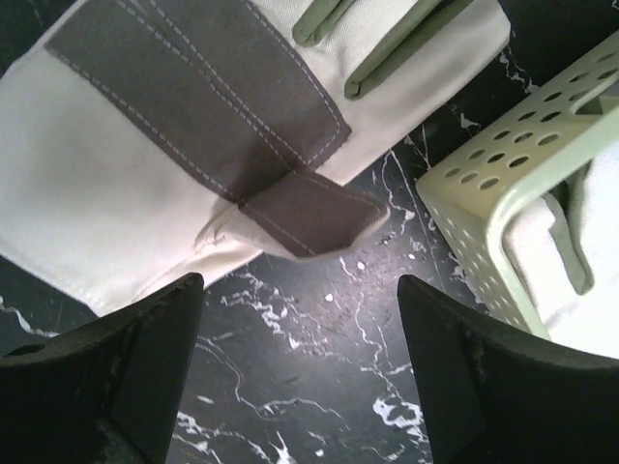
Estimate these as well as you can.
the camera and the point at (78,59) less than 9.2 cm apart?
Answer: No
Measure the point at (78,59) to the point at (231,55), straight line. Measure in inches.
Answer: 2.6 in
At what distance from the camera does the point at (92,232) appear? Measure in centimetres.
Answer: 18.9 cm
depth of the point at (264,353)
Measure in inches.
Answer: 9.2 in
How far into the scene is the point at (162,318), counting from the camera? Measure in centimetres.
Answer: 10.8 cm
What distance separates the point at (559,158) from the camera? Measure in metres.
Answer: 0.124 m
